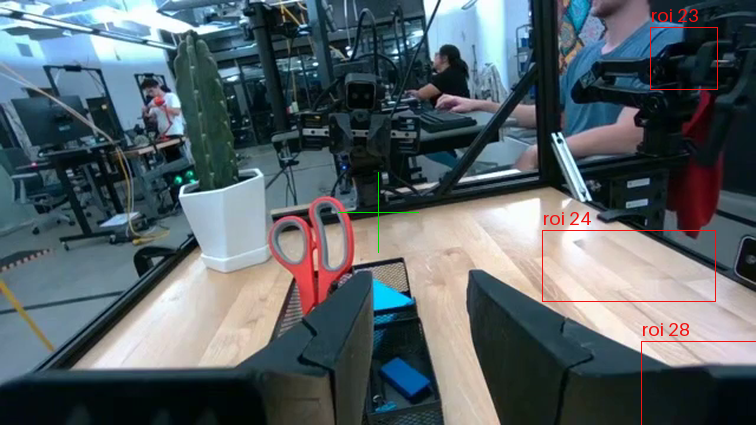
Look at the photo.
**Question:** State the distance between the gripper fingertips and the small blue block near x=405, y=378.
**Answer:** about 24.5 cm

